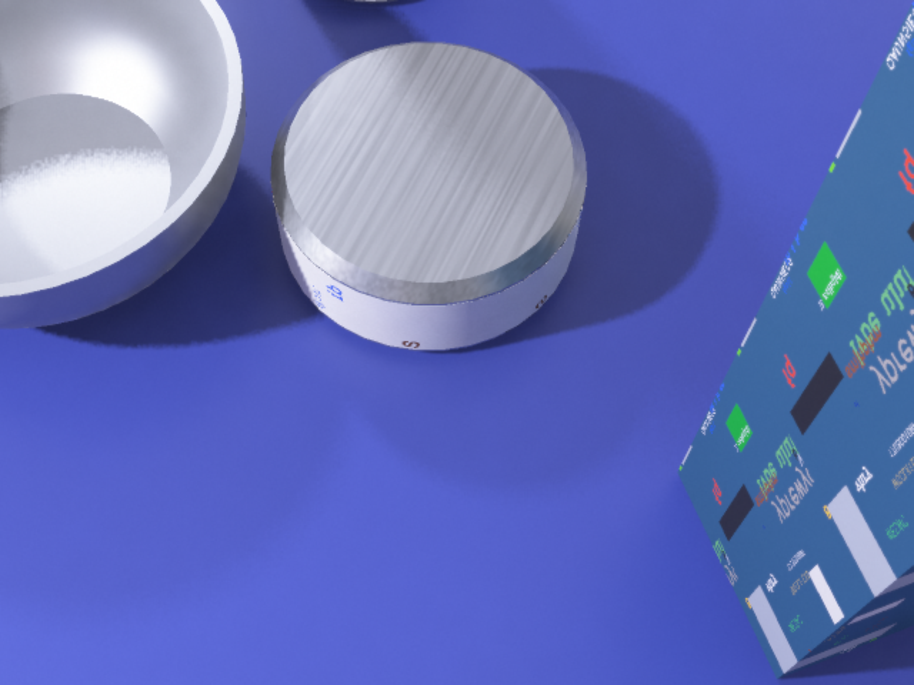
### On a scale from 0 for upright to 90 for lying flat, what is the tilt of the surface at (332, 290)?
0°

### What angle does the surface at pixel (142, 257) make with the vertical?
1°

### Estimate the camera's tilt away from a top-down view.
27°

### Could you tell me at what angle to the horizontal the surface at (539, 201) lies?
0°

